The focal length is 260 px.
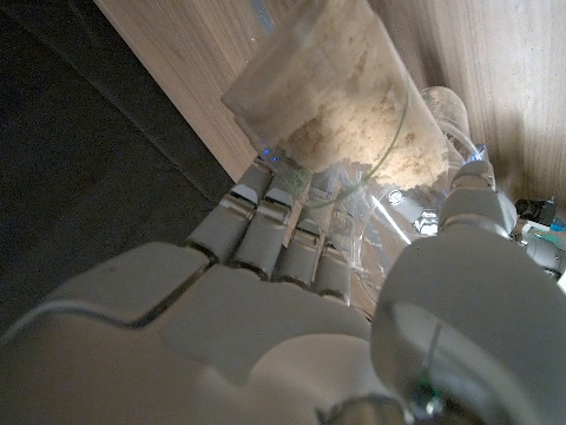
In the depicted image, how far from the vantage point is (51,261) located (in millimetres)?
404

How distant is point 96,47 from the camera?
1.582 feet

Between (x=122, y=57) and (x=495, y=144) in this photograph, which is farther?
(x=122, y=57)

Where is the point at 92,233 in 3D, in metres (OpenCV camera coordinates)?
(-0.279, 0.030, 0.439)

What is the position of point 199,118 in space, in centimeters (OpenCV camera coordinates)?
(-15.6, -16.7, 54.5)

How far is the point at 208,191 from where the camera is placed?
1.929 feet

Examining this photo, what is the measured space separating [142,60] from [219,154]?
188mm

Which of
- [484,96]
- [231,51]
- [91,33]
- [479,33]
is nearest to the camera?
[479,33]

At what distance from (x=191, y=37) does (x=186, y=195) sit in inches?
9.88

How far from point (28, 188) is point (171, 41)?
277 millimetres

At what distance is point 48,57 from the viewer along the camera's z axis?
43.9 centimetres

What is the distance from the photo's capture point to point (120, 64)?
0.504 metres

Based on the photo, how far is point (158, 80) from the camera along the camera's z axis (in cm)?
52.6

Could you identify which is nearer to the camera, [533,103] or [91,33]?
[533,103]

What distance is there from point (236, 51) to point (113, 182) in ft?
0.896

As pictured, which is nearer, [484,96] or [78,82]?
[484,96]

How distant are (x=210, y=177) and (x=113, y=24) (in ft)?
0.882

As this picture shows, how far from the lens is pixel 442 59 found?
299 millimetres

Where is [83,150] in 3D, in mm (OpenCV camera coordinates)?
(-294, -85, 449)

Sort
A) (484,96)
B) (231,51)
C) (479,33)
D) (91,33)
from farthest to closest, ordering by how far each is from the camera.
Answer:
(91,33)
(231,51)
(484,96)
(479,33)

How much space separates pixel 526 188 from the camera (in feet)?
1.145

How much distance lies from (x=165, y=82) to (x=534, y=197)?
0.648 metres

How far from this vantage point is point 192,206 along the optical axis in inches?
21.96
